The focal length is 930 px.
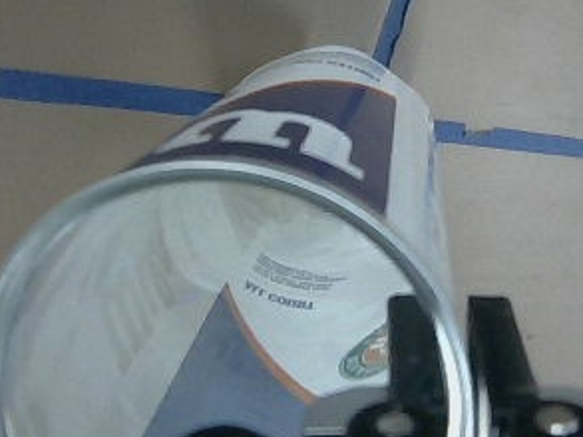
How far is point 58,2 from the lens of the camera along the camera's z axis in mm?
286

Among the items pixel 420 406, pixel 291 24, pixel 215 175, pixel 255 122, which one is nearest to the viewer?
pixel 420 406

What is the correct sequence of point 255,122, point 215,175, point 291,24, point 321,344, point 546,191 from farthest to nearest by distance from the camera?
point 546,191, point 291,24, point 321,344, point 255,122, point 215,175

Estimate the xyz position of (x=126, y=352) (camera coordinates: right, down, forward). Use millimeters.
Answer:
(-35, 28, 205)

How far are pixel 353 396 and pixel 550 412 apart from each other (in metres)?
0.030

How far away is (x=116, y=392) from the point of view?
0.660 ft

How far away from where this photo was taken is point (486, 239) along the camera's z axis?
1.419 feet

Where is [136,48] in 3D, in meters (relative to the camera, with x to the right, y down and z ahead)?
(-0.050, -0.055, 0.305)

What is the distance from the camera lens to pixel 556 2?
37.6 cm

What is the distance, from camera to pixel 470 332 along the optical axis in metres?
0.151

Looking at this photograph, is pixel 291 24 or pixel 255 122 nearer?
pixel 255 122

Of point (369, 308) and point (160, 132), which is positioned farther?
point (160, 132)

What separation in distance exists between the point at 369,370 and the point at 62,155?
0.135 meters

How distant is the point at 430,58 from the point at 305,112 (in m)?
0.179

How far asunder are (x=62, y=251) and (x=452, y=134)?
0.790 ft

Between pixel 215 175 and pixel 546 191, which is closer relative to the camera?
pixel 215 175

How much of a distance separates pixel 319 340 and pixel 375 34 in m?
0.145

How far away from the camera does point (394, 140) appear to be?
0.212 meters

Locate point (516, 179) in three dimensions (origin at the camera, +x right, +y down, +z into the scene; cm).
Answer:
(10.3, -1.7, 42.1)

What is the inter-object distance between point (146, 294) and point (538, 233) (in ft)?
0.917

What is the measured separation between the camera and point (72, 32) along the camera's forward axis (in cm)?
29.4

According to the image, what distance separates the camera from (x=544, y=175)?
1.406 ft

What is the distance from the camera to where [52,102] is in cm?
30.3
